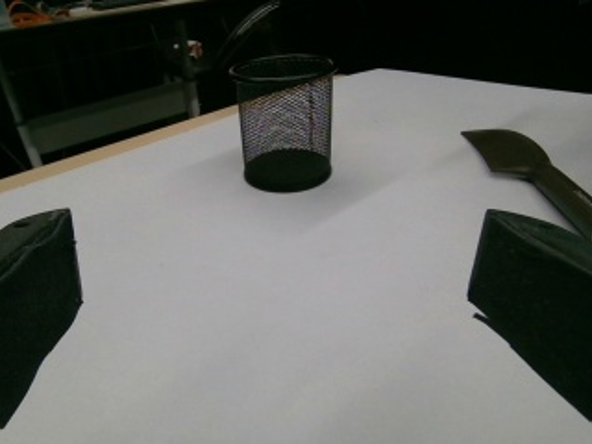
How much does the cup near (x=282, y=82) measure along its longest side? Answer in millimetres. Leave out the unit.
125

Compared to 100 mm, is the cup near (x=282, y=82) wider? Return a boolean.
False

